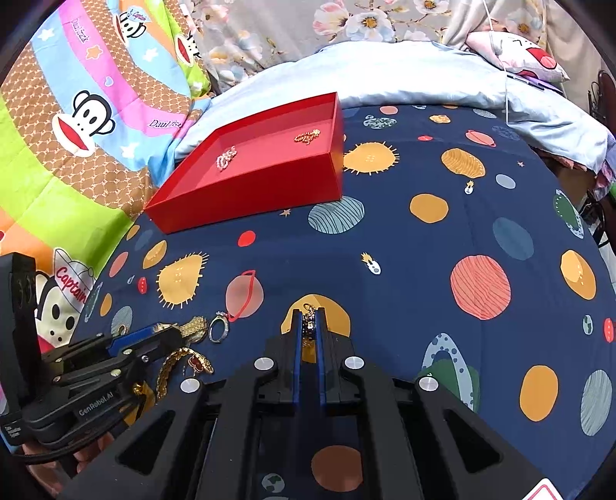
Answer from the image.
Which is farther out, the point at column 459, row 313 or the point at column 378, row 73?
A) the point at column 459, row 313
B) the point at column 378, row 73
B)
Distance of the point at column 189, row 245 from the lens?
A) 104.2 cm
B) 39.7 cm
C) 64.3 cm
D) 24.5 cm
D)
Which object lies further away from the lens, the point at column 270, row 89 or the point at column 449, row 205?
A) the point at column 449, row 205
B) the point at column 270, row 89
B)
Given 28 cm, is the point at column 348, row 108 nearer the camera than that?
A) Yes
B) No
B)
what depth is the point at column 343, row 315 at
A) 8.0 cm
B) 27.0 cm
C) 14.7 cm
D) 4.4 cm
C)
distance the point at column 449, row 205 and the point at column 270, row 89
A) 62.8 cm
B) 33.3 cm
A)
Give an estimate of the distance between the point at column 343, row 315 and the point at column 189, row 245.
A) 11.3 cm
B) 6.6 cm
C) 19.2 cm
C)
